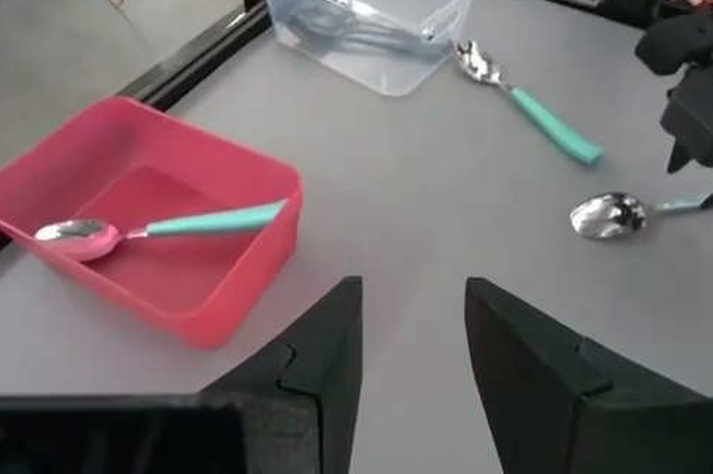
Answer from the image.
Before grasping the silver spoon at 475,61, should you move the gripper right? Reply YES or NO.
YES
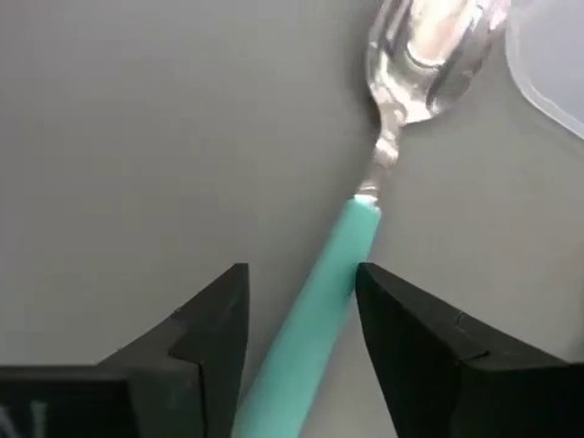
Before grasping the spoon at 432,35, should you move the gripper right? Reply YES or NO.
YES
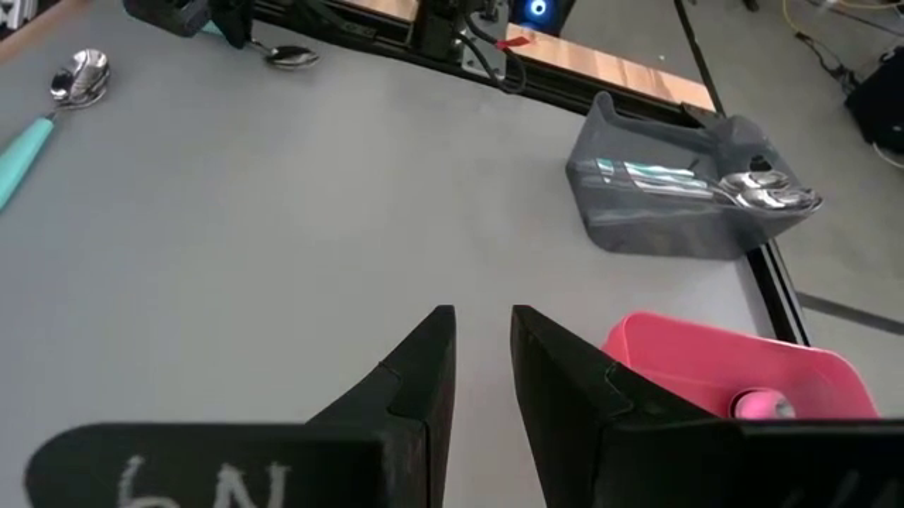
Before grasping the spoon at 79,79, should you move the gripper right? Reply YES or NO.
NO
